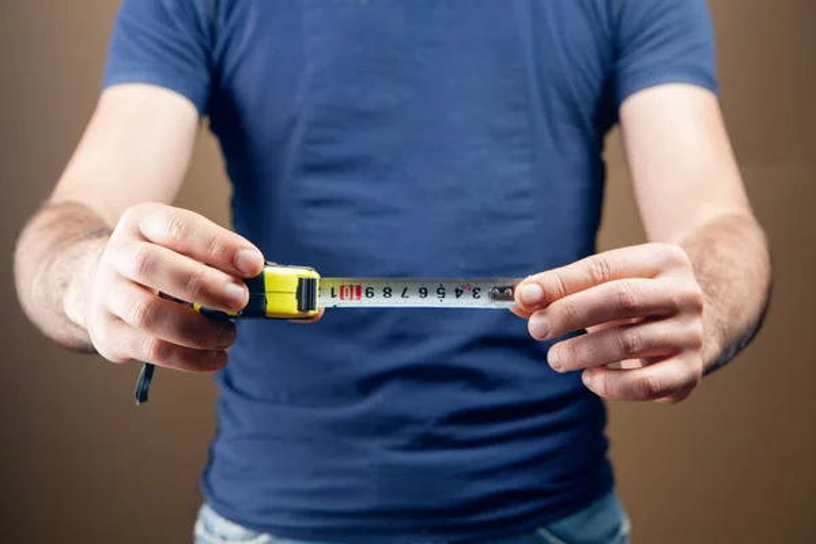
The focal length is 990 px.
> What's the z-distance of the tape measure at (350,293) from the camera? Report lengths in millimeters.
About 565mm
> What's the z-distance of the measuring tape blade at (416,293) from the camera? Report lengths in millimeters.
About 573mm
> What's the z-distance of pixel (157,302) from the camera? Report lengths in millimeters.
About 509mm
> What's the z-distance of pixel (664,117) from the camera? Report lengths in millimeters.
About 711mm
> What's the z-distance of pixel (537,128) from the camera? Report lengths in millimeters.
About 700mm
